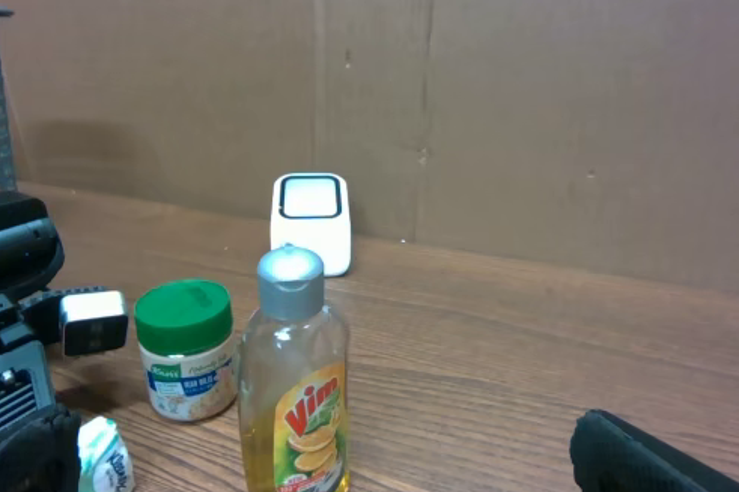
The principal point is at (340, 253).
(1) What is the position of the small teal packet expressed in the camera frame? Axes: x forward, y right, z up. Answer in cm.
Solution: 27.5, -13.3, -13.3
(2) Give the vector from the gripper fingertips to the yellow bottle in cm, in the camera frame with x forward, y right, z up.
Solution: 13.3, -2.2, -1.1
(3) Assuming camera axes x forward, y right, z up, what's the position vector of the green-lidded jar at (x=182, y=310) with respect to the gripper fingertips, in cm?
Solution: 23.9, -10.7, -0.4
